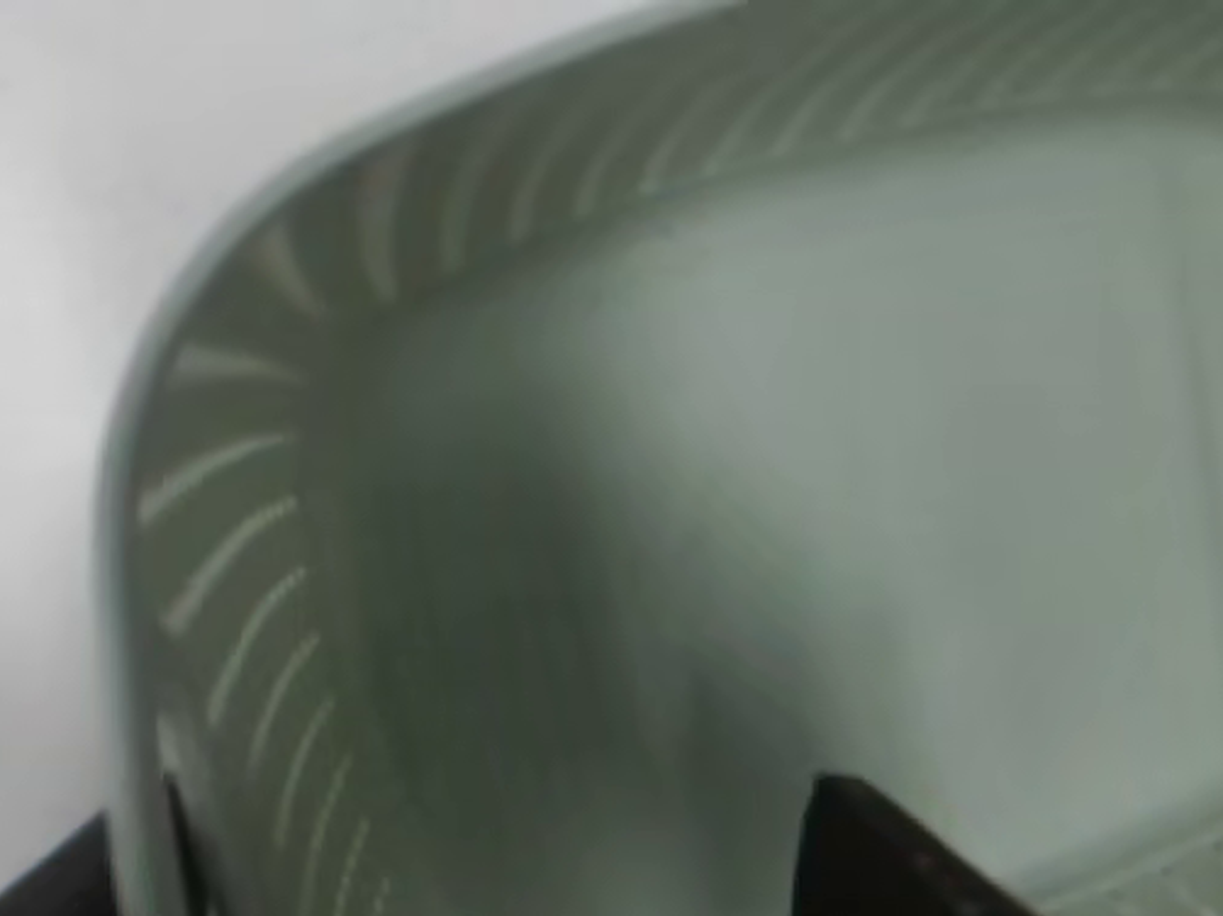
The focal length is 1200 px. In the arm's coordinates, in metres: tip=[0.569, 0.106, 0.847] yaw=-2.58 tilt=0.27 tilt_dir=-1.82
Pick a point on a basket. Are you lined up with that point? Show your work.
Basket: pixel (719, 488)
Where the gripper would land: (402, 662)
Gap right in the picture ≈ 0.053 m
Gap up in the picture ≈ 0.027 m
Picture right, in the arm's axes = (cos(yaw), sin(yaw)) = (cos(-2.58), sin(-2.58)) = (-0.846, -0.533)
Picture up, in the arm's axes = (-sin(yaw), cos(yaw)) = (0.533, -0.846)
Move = gap right · picture right + gap up · picture up = 0.053 · (-0.846, -0.533) + 0.027 · (0.533, -0.846) = (-0.030, -0.051) m
Goal = tip + move = (0.569, 0.106) + (-0.030, -0.051) = (0.539, 0.055) m
Length of the move = √((-0.030)² + (-0.051)²) = 0.059 m
Lined up (within 0.02 m)? 0.059 ≥ 0.02, so no
